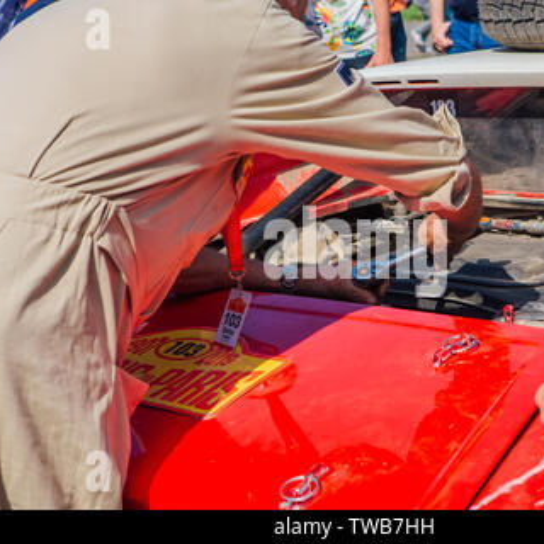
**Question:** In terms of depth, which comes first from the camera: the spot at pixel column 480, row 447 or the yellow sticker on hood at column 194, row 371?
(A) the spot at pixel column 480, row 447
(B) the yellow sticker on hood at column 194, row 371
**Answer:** (A) the spot at pixel column 480, row 447

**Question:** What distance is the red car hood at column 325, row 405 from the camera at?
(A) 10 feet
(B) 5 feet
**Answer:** (B) 5 feet

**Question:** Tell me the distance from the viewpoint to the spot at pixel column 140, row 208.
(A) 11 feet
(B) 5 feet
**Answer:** (B) 5 feet

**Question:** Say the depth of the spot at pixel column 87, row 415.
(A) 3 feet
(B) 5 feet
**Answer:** (B) 5 feet

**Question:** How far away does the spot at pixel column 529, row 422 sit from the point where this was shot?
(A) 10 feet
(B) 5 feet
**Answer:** (B) 5 feet

